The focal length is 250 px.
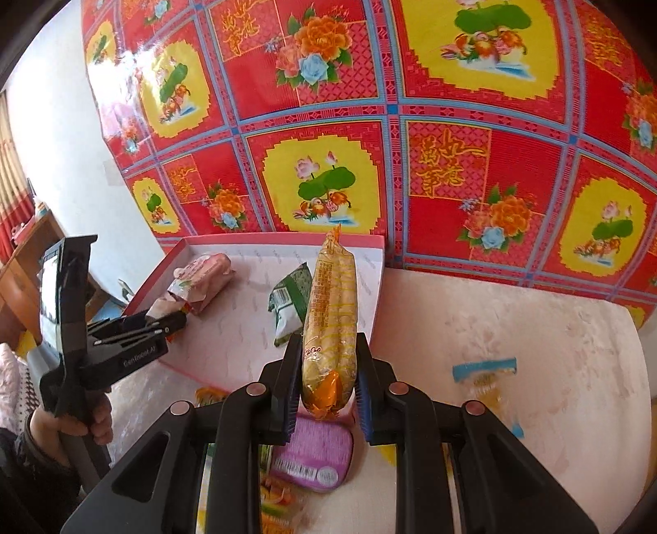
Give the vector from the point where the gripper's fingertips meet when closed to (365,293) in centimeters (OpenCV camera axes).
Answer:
(3.2, -1.9, 10.2)

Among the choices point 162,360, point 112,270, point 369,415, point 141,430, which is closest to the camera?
point 369,415

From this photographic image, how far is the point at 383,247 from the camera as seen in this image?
22.6 centimetres

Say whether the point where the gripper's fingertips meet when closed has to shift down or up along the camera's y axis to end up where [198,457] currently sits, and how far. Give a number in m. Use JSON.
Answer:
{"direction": "down", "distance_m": 0.016}

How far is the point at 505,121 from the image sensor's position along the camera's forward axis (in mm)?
122

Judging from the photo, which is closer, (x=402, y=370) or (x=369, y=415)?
(x=369, y=415)

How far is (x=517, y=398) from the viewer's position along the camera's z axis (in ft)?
0.44

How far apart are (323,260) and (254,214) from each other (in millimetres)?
179

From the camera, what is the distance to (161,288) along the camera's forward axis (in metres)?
0.28

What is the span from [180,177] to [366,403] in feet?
1.05

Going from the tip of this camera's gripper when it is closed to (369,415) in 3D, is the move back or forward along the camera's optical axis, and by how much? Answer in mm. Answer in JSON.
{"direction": "back", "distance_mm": 60}

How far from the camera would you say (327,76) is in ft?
0.48

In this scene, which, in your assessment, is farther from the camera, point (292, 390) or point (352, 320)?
point (352, 320)

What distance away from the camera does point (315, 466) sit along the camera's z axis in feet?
0.39

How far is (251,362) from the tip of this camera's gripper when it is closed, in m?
0.10

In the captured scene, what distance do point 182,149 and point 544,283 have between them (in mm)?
432

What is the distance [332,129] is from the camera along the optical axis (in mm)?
179

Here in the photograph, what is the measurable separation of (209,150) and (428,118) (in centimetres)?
21.6

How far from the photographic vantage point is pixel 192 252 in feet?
1.08

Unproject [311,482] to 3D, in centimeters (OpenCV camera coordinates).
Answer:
(-1.1, 12.4, 11.3)

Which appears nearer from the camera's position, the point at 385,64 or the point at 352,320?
the point at 352,320

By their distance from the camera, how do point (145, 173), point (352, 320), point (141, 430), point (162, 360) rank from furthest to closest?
point (145, 173)
point (162, 360)
point (141, 430)
point (352, 320)

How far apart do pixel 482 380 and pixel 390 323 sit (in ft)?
0.30

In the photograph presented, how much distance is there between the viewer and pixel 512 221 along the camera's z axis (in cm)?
17.4

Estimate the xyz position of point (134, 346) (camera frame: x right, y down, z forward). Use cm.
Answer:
(-14.1, 5.1, 13.6)

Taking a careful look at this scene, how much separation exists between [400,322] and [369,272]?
2.54 inches

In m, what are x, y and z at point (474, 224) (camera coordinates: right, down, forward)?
(0.127, -0.044, 0.192)
